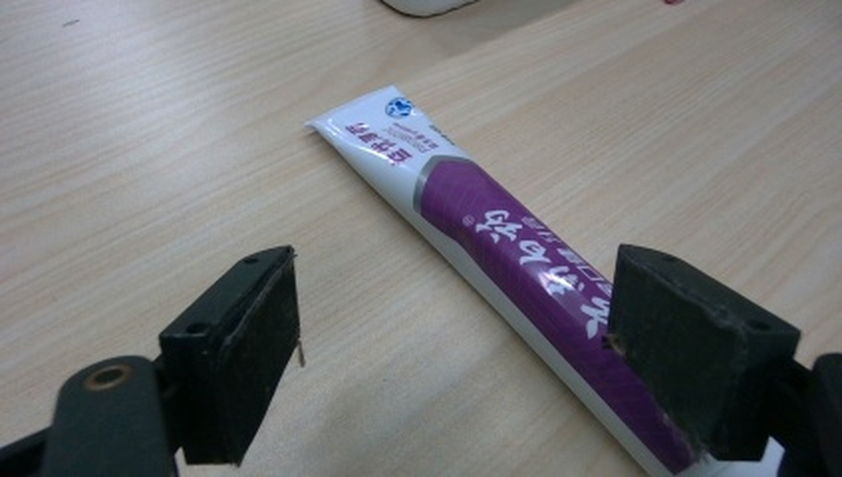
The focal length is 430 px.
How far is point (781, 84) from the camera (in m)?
0.219
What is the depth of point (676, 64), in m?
0.227
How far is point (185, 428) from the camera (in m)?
0.065
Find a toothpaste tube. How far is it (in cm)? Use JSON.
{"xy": [545, 289], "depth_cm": 11.9}
